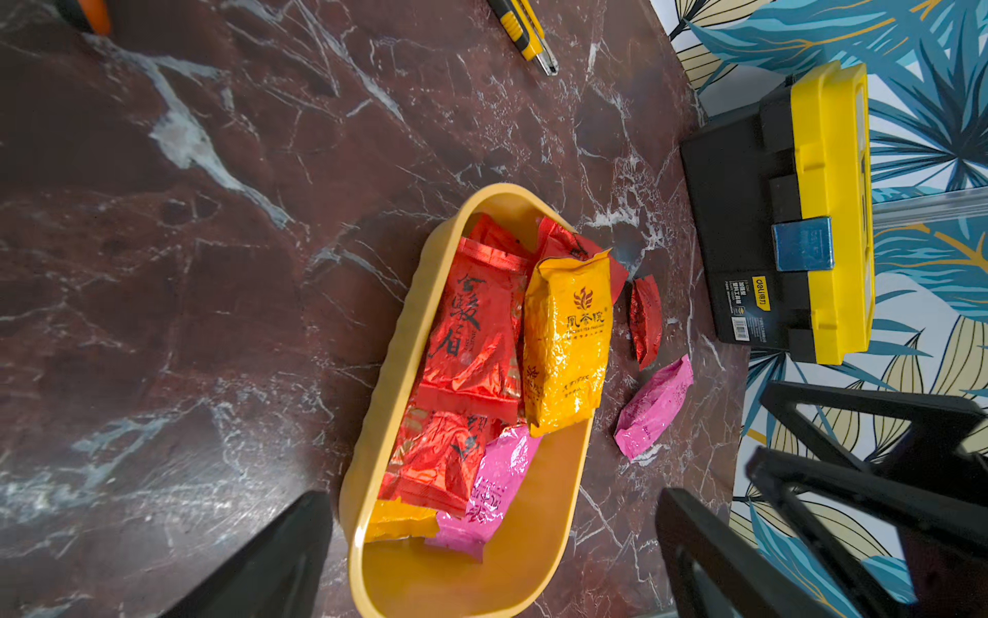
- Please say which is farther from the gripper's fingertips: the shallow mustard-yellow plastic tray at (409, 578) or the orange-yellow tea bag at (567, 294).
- the shallow mustard-yellow plastic tray
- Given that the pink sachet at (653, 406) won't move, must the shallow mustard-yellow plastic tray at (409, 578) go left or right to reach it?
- right
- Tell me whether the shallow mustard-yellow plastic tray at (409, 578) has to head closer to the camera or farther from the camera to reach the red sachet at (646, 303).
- farther
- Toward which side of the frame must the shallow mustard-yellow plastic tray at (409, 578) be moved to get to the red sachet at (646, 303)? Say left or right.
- right
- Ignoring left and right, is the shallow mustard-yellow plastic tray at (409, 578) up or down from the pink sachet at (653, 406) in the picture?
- down
